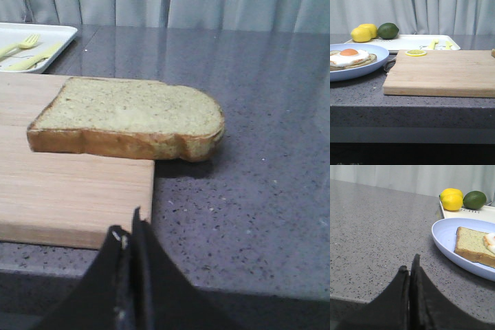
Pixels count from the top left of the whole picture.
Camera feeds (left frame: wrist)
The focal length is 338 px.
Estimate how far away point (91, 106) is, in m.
0.282
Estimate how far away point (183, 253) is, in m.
0.191
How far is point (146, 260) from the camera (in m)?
0.087
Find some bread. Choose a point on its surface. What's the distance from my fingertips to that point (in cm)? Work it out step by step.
Where the fingertips would meet: pixel (132, 249), depth ~ 11.7 cm
Bread: pixel (126, 117), depth ~ 26.4 cm
Forward = object depth - fingertip depth = 26.4 - 11.7 = 14.7 cm
Right of the fingertips ~ -0.1 cm
Down from the fingertips ~ -6.3 cm
Straight-line distance = sqrt(forward**2 + right**2 + down**2) = sqrt(14.7**2 + (-0.1)**2 + (-6.3)**2) = 16.0 cm
